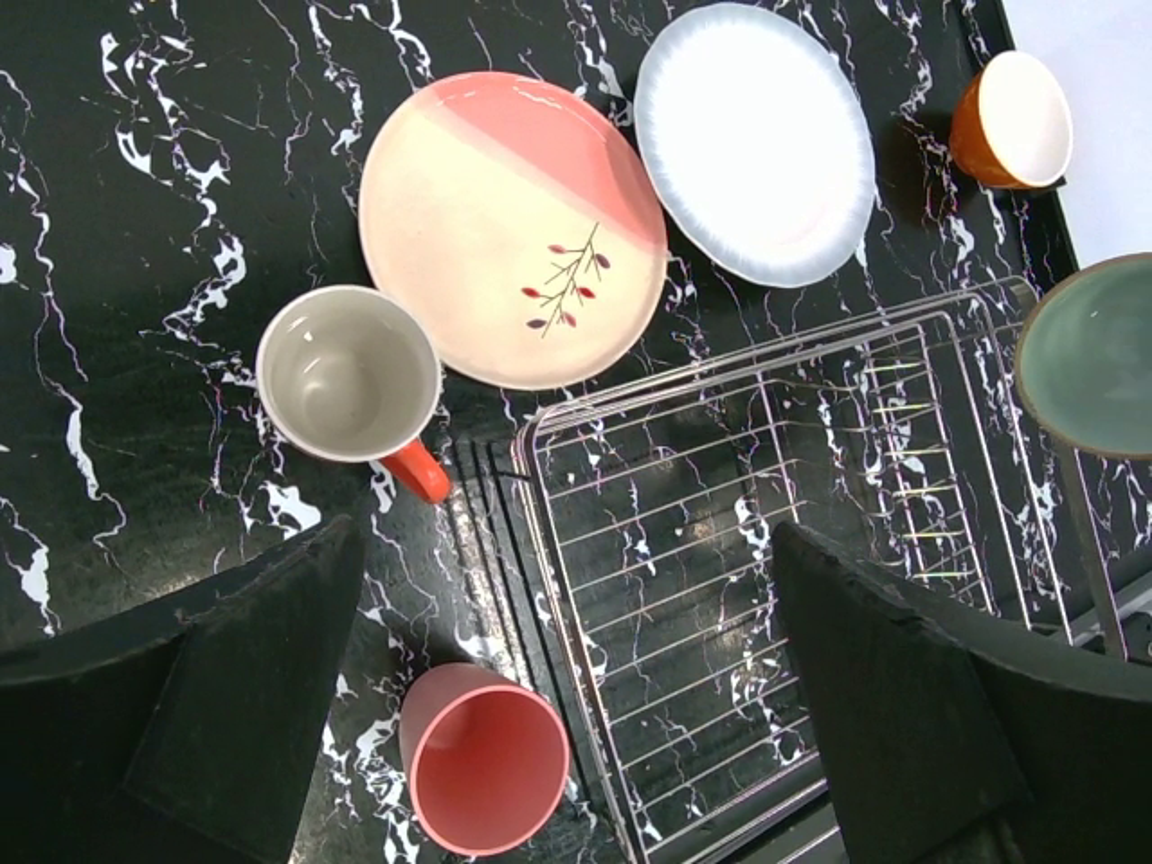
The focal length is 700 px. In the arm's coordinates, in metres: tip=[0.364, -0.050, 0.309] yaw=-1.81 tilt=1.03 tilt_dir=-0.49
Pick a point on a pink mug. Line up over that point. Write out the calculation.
Pink mug: at (481, 738)
Where the gripper would land: (384, 518)
Offset right in the picture ≈ 0.058 m
Offset up in the picture ≈ -0.128 m
Picture right, in the arm's axes = (cos(yaw), sin(yaw)) = (cos(-1.81), sin(-1.81)) = (-0.237, -0.972)
Picture up, in the arm's axes = (-sin(yaw), cos(yaw)) = (0.972, -0.237)
Move = offset right × picture right + offset up × picture up = 0.058 × (-0.237, -0.972) + (-0.128) × (0.972, -0.237) = (-0.138, -0.026) m
New position = tip + move = (0.364, -0.050) + (-0.138, -0.026) = (0.226, -0.076) m
Length of the move = √((-0.138)² + (-0.026)²) = 0.140 m
Lined up already (within 0.02 m)? 0.140 ≥ 0.02, so no
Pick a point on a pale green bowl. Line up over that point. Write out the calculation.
Pale green bowl: at (1086, 341)
Where the gripper would land: (384, 518)
Offset right in the picture ≈ 0.398 m
Offset up in the picture ≈ 0.117 m
Picture right, in the arm's axes = (cos(yaw), sin(yaw)) = (cos(-1.81), sin(-1.81)) = (-0.237, -0.972)
Picture up, in the arm's axes = (-sin(yaw), cos(yaw)) = (0.972, -0.237)
Move = offset right × picture right + offset up × picture up = 0.398 × (-0.237, -0.972) + 0.117 × (0.972, -0.237) = (0.019, -0.415) m
New position = tip + move = (0.364, -0.050) + (0.019, -0.415) = (0.383, -0.465) m
Length of the move = √(0.019² + (-0.415)²) = 0.415 m
Lined up already (within 0.02 m)? 0.415 ≥ 0.02, so no
